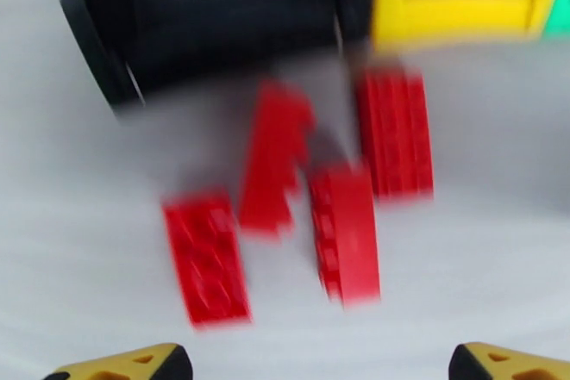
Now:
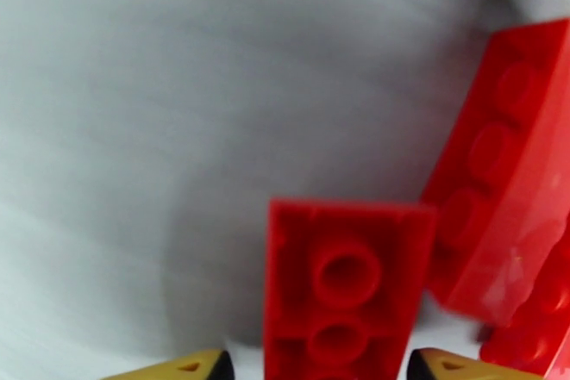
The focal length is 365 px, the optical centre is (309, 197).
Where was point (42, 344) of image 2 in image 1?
[70, 325]
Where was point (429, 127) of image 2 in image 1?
[232, 158]
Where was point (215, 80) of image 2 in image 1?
[133, 162]
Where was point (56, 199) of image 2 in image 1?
[72, 233]
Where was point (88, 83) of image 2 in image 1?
[78, 174]
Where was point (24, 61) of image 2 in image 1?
[43, 168]
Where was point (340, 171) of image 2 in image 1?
[195, 190]
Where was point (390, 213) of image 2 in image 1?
[204, 199]
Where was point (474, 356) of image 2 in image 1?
[319, 284]
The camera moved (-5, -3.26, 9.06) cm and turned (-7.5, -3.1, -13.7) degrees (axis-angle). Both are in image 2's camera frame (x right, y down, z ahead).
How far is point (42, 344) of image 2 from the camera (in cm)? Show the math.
Match in image 1: (70, 325)
Lens distortion: too large to triangulate
Depth by eye ≈ 9.1 cm
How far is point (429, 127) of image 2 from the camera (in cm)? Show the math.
Match in image 1: (232, 158)
Lens distortion: too large to triangulate
Depth by eye ≈ 8.6 cm
